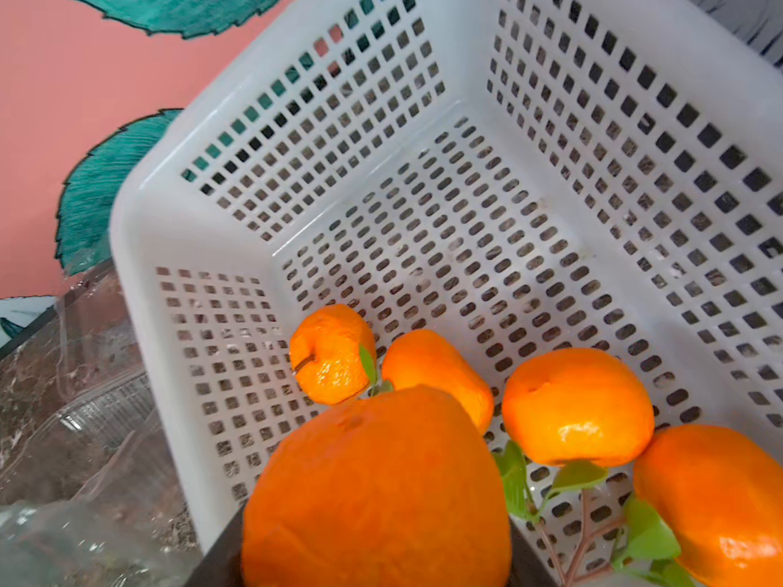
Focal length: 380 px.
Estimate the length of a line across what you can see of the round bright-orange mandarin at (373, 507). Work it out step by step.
Real size ≈ 4.9 cm
Opposite edges: (245, 507), (505, 507)
Apparent size = 505 - 245 = 260 px
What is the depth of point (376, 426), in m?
0.071
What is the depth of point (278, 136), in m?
0.226
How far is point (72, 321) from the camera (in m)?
0.383
